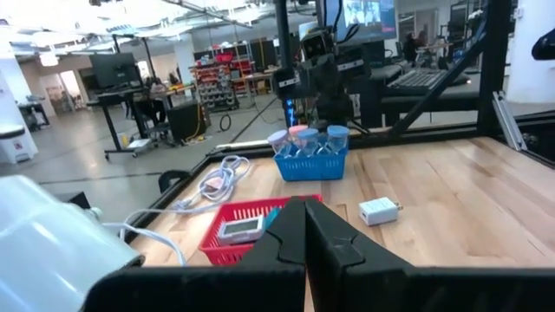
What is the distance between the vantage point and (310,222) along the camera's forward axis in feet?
0.274

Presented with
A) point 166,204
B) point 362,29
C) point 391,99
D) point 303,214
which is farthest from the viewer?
point 362,29

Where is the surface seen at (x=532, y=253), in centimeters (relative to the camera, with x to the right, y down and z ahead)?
(28.9, 10.9, 31.8)

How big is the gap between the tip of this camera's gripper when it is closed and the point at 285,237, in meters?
0.039

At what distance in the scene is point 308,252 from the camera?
88mm

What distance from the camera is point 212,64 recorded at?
493.3 cm

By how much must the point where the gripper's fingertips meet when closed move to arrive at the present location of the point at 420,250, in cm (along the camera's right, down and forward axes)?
(16.7, 9.7, 24.3)

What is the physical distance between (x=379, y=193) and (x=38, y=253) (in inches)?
18.44

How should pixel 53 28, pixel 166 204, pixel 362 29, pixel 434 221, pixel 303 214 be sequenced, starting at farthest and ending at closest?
pixel 53 28 → pixel 362 29 → pixel 166 204 → pixel 434 221 → pixel 303 214

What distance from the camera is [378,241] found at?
38.1 centimetres

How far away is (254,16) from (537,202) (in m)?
5.335

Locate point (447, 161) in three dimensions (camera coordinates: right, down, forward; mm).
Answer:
(351, 6, 584)

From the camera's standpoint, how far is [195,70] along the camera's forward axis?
4.904 meters

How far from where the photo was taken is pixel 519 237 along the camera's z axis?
34.5cm

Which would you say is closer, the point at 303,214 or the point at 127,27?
the point at 303,214

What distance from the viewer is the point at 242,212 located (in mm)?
426

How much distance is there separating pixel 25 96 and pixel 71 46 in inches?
43.30

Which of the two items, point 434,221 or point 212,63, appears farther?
point 212,63

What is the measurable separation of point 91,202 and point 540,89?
5177mm

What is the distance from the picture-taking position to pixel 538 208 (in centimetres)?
39.4

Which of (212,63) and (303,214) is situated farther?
(212,63)

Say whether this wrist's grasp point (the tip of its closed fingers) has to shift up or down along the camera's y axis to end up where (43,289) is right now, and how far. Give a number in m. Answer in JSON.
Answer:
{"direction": "down", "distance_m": 0.090}

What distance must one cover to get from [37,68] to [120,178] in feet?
10.194

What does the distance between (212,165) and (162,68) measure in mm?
4930

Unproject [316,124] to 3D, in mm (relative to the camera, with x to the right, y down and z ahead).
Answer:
(80, -77, 627)

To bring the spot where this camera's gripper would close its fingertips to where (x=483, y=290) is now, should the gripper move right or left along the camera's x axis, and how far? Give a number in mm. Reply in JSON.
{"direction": "right", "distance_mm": 17}

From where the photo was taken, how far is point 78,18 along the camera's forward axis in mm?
4451
